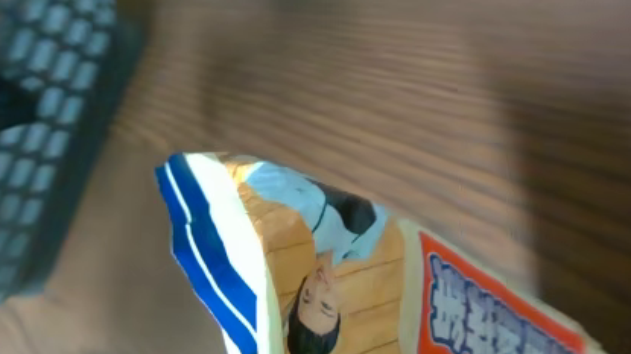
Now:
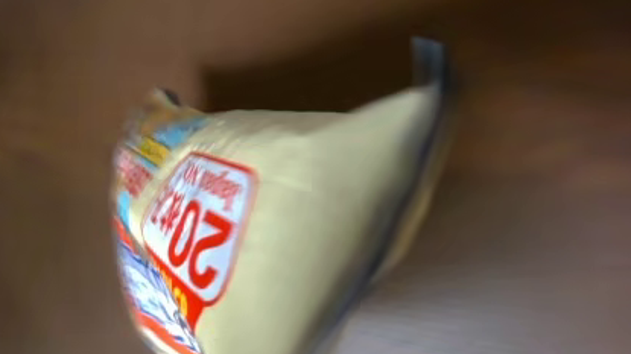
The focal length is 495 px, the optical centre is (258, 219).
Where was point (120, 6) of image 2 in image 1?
[371, 76]
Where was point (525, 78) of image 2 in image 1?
out of view
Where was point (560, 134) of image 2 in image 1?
out of view
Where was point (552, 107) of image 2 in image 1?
out of view
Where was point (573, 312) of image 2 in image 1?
out of view
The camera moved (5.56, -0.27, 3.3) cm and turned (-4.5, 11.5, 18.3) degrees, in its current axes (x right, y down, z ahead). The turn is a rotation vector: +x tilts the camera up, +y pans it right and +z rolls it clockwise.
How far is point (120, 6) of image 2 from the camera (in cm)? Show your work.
In image 1: (371, 76)
Lens distortion: small
Corrected for the turn = (371, 76) rotated by (4.5, -11.5, -18.3) degrees = (216, 23)
Shift in x = 216 - 120 = 96 px
Pixels from centre = 216 - 258 = -42 px
Depth = (focal length * move right - pixels from centre * move ahead) / shift = (495 * 5.56 - (-42) * 3.3) / 96 = (2752.2 - (-138.6)) / 96 = 2890.8 / 96 = 30.1 cm
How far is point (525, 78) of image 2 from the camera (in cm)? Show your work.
In image 1: out of view, so can't triangulate
Depth by eye ~ 19.4 cm
